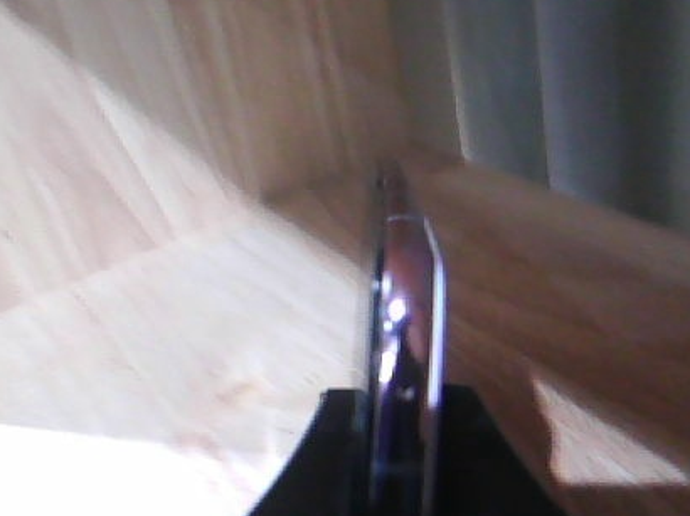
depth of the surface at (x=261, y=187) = 0.41 m
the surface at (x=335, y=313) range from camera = 0.32 m
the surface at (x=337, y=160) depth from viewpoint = 0.42 m
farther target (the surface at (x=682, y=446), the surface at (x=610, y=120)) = the surface at (x=610, y=120)
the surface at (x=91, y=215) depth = 0.37 m
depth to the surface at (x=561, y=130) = 0.43 m
